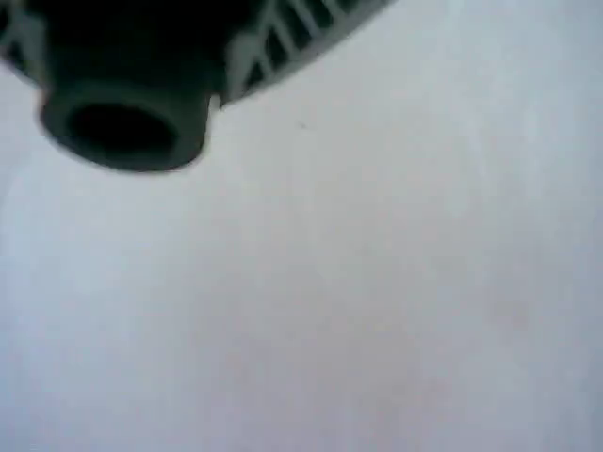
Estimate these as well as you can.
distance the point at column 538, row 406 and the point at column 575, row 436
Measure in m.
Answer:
0.023 m
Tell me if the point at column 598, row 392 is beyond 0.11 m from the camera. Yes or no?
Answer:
yes
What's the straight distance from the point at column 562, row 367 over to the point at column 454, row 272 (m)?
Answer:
0.068 m
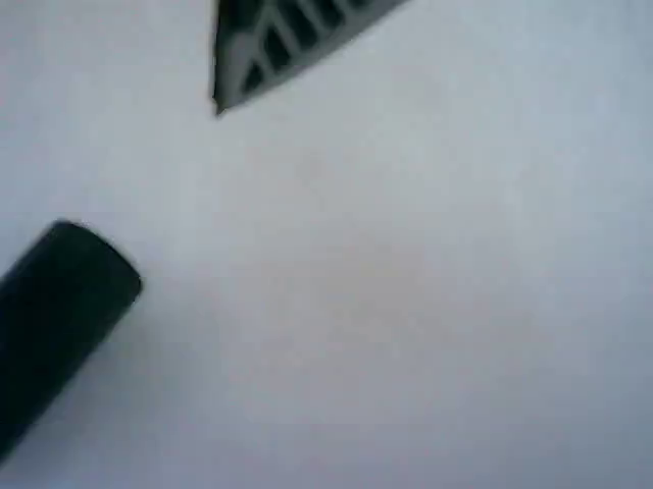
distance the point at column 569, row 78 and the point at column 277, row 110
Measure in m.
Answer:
0.113 m
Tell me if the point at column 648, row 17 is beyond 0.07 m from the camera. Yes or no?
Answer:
yes
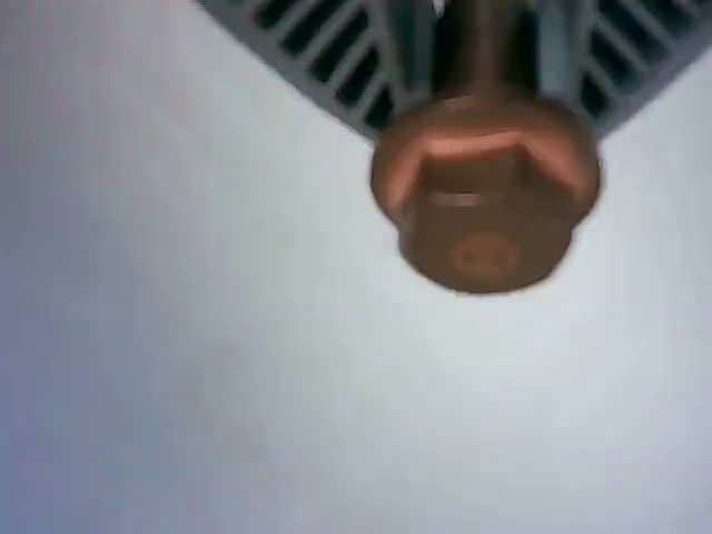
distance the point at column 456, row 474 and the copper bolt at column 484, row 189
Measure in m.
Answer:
0.258 m
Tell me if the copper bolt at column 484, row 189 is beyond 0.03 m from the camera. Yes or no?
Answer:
yes
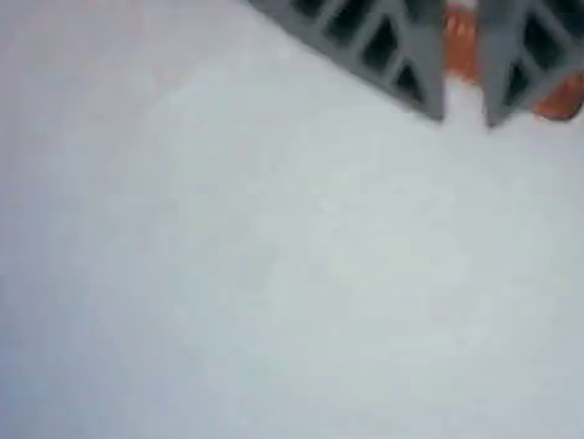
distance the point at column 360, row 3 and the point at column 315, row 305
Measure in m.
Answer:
0.121 m
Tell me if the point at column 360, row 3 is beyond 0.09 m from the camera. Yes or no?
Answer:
no
